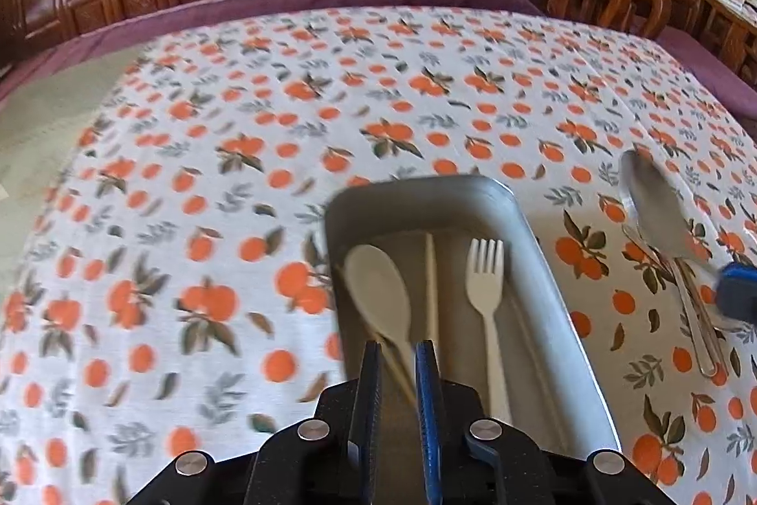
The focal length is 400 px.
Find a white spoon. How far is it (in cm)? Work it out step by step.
Pixel: (376, 288)
Edge pixels: (367, 324), (409, 304)
Apparent size = sqrt((409 - 367)^2 + (324 - 304)^2) = 47 px
Actual size: about 2.8 cm
Distance from the camera = focal length * actual size / apparent size = 400 * 2.8 / 47 = 23.8 cm
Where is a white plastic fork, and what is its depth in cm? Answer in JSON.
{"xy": [484, 270], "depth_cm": 26.2}
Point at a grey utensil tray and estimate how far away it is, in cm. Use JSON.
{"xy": [556, 402], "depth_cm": 21.6}
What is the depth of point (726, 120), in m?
0.48
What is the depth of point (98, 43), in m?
0.82
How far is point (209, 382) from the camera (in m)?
0.22
